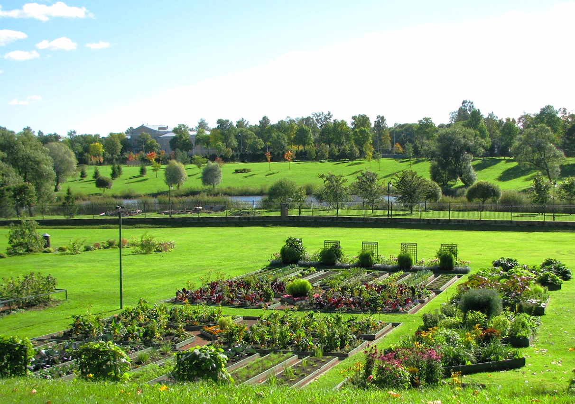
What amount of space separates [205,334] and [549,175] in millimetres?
63495

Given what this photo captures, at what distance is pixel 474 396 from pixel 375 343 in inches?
178

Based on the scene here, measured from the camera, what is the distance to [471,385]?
768 cm

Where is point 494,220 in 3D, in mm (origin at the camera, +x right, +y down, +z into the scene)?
(13973, 1267, 34562)

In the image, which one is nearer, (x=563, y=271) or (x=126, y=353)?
(x=126, y=353)

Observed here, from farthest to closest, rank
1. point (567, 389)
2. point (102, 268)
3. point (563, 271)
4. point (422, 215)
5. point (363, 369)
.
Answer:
point (422, 215)
point (102, 268)
point (563, 271)
point (363, 369)
point (567, 389)

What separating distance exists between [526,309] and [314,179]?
6747 centimetres

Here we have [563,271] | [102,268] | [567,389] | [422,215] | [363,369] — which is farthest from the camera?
[422,215]

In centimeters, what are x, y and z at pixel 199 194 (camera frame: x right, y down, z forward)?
(-1247, -104, 7244)

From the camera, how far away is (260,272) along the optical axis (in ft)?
67.2

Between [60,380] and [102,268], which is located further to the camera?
[102,268]

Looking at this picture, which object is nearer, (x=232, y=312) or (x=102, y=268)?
(x=232, y=312)

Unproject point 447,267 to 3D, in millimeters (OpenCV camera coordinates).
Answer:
(6227, 2555, 19875)

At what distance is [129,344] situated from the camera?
10883 millimetres

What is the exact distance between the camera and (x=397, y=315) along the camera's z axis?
13.6 m

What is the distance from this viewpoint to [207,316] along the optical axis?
13.1 meters

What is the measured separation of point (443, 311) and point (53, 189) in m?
68.7

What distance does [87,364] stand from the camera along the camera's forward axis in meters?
8.04

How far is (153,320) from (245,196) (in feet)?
200

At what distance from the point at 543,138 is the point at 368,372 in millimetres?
64418

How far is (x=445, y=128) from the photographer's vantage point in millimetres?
71438

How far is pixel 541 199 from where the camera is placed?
142 ft

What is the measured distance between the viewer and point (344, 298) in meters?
14.5
